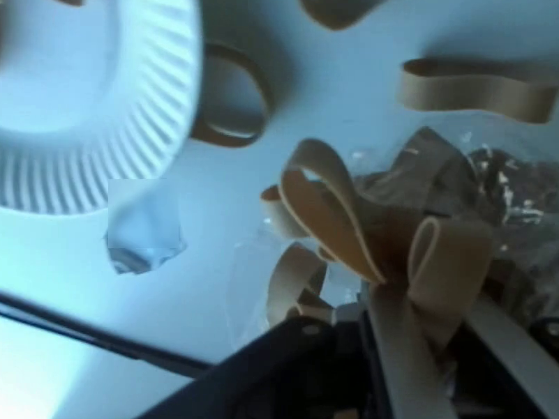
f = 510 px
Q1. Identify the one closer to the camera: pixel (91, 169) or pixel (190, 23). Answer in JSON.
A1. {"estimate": "pixel (190, 23)"}

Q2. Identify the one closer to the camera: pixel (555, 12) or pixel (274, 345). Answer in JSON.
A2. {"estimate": "pixel (274, 345)"}

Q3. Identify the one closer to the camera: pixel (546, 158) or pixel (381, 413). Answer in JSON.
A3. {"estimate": "pixel (381, 413)"}

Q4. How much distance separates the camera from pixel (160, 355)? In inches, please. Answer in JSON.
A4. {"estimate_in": 14.0}

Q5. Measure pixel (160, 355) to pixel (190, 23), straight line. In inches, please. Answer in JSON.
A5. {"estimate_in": 9.7}

